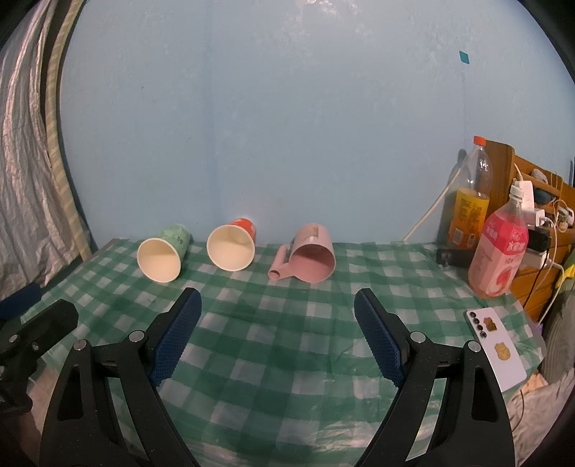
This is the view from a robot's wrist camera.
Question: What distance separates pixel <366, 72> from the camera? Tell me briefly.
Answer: Pixel <366, 72> has a depth from the camera of 12.4in.

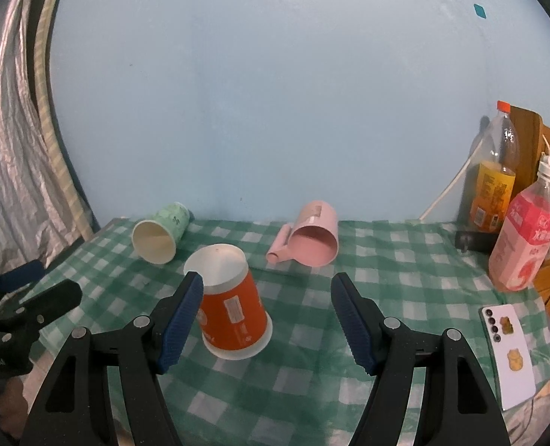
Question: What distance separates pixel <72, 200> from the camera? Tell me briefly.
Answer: Pixel <72, 200> has a depth from the camera of 19.5in.

